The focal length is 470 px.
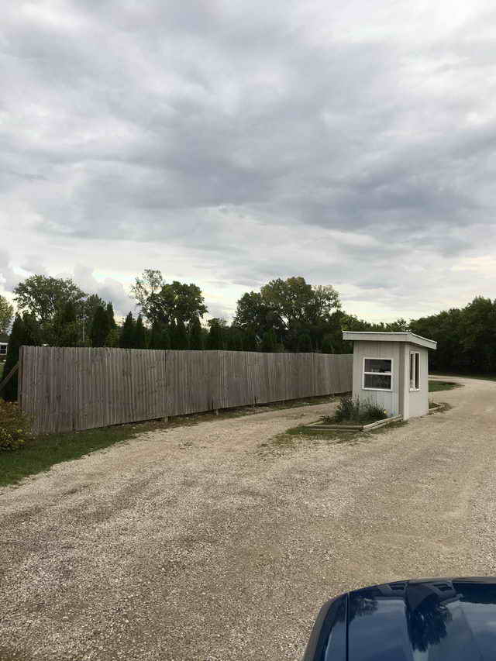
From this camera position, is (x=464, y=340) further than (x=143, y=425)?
Yes

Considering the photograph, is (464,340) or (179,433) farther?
(464,340)

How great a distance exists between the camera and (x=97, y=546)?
456cm

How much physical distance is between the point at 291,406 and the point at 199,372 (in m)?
5.04

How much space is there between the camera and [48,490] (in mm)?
6414

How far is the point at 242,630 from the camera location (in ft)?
10.6

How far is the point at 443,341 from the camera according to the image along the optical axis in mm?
52625

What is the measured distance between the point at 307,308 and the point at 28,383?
192 feet

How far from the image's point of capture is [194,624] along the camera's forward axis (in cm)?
328

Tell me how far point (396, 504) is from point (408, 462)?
2.64 metres

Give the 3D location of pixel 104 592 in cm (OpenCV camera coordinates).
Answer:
(-113, 206, 371)

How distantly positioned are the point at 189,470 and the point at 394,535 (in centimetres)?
364

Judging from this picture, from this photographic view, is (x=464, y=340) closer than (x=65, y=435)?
No

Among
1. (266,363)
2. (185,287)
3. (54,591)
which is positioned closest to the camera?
(54,591)

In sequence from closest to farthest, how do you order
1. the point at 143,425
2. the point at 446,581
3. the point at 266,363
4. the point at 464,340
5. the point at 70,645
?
the point at 446,581 < the point at 70,645 < the point at 143,425 < the point at 266,363 < the point at 464,340

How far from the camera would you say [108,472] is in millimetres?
7488

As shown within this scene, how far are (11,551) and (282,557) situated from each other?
8.37 ft

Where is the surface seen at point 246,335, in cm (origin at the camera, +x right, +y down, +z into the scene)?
(-12, 29, 2892)

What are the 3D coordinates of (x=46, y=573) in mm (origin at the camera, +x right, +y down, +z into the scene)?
(-1717, 2069, 4004)

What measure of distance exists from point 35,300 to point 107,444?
63400 millimetres

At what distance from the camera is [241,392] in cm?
1684

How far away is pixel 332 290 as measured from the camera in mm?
68625

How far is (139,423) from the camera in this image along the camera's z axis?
12.9 m
